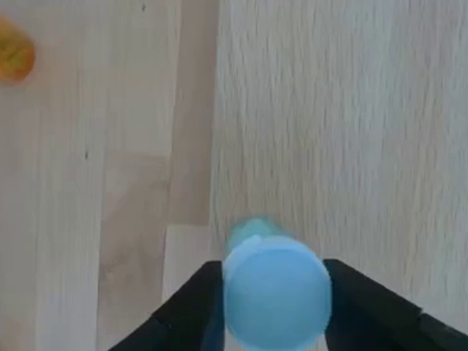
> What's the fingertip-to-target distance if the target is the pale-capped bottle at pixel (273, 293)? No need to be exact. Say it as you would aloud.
One centimetre
